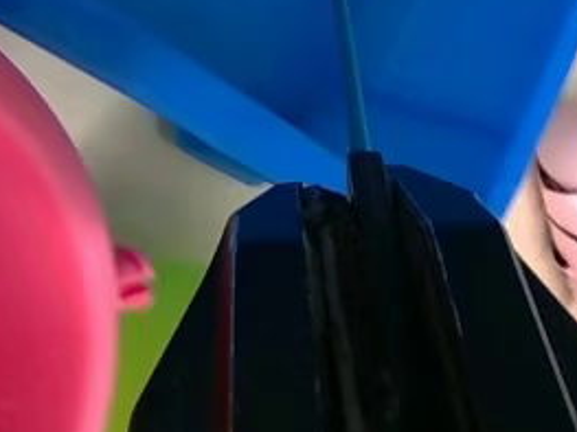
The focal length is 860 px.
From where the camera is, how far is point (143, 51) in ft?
0.439

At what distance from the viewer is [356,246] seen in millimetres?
79

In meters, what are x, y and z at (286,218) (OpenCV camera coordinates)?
(0.000, 0.000, 0.079)

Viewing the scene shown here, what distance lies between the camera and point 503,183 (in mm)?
222

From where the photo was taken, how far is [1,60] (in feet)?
0.348

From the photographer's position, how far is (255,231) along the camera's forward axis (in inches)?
3.01

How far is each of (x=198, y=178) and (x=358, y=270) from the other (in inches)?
6.04

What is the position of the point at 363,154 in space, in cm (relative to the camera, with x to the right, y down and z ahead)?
(0.8, -0.7, 9.5)

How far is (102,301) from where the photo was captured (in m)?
0.121

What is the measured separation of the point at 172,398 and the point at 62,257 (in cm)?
5.8

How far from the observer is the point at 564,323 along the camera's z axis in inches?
2.67

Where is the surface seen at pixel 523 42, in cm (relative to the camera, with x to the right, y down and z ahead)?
(6.3, -4.7, 22.7)

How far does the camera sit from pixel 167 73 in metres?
0.139

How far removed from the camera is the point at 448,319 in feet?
0.214
